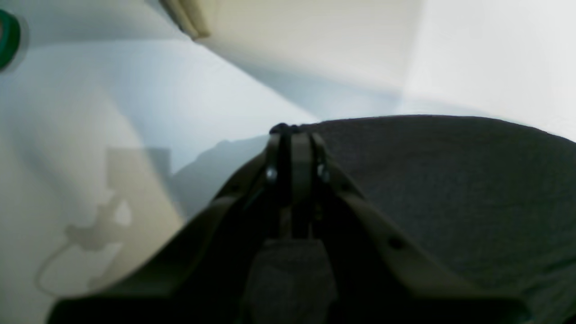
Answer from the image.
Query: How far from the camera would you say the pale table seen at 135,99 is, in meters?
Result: 0.213
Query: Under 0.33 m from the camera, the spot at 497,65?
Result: Yes
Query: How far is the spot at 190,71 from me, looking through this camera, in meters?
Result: 0.211
